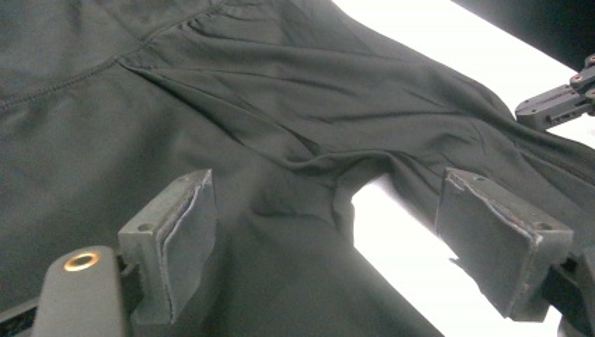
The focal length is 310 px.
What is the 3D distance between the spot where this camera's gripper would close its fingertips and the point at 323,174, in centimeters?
7.4

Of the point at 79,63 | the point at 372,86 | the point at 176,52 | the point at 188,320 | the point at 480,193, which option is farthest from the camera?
the point at 372,86

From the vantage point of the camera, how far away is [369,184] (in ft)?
0.64

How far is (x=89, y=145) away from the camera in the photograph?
161 mm

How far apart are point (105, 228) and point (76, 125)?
0.07m

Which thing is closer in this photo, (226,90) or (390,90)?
(226,90)

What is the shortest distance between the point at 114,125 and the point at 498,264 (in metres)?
0.19

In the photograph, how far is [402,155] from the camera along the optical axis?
0.21 metres

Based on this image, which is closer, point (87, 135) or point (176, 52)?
point (87, 135)

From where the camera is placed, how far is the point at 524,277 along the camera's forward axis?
0.06 meters

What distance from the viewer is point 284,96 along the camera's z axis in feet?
0.71

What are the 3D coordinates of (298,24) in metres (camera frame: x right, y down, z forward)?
(0.000, -0.129, 0.271)

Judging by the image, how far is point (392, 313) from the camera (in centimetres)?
15.3

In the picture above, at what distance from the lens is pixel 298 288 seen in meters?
0.15

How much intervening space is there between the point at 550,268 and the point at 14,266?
0.18 metres

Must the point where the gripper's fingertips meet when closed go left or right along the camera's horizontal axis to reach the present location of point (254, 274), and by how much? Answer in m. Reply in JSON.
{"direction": "left", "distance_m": 0.030}

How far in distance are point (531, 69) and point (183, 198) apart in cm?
40.1

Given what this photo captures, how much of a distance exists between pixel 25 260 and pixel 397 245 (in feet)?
0.59

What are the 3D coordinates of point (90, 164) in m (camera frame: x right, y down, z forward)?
(-0.107, -0.002, 0.156)

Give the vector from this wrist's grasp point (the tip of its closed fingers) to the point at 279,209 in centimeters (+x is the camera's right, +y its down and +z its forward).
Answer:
(-2.0, 1.5, 5.6)

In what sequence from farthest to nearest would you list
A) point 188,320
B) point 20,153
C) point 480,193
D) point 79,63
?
point 79,63 → point 20,153 → point 188,320 → point 480,193

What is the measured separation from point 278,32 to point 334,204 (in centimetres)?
16.1

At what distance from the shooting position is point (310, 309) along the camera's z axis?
145 mm

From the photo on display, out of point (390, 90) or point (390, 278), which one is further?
point (390, 90)

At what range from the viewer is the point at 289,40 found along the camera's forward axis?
0.26 m

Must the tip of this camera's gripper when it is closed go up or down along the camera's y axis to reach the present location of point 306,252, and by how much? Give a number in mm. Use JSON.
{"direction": "down", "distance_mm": 36}

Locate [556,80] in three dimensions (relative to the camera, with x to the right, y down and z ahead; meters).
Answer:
(0.281, -0.096, 0.328)
